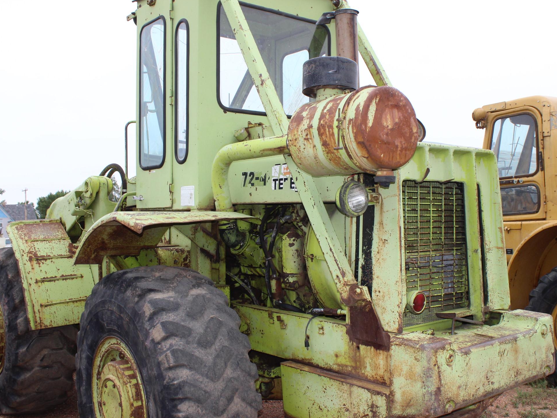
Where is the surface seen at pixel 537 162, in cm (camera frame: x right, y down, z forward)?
(286, -51, 604)

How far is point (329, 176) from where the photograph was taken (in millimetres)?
2953

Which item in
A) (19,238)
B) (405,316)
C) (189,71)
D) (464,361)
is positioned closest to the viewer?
(464,361)

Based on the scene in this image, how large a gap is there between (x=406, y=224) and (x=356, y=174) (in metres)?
0.52

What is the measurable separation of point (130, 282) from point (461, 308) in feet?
6.36

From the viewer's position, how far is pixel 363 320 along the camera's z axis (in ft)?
9.02

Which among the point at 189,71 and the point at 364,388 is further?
the point at 189,71

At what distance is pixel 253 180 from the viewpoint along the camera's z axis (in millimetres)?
3359

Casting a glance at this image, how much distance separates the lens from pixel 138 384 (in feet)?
9.59

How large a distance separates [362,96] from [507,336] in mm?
1469

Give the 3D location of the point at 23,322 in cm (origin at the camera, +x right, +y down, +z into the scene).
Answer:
(-199, 89, 440)

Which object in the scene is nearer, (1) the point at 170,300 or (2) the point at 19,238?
(1) the point at 170,300

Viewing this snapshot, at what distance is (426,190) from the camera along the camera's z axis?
3.13m

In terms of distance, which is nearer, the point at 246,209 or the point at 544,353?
the point at 544,353

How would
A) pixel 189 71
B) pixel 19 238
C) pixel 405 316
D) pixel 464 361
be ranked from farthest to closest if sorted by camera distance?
1. pixel 19 238
2. pixel 189 71
3. pixel 405 316
4. pixel 464 361

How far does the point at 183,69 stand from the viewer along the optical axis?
12.1 feet

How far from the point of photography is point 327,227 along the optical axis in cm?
283

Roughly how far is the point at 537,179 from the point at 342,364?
165 inches

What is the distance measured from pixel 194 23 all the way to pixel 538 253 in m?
4.42

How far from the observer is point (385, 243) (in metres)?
2.78

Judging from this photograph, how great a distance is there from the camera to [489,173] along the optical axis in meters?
3.41

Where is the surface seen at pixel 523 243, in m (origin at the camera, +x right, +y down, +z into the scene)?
(2.50, 0.35, 5.56)

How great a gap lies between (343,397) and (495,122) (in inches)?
186
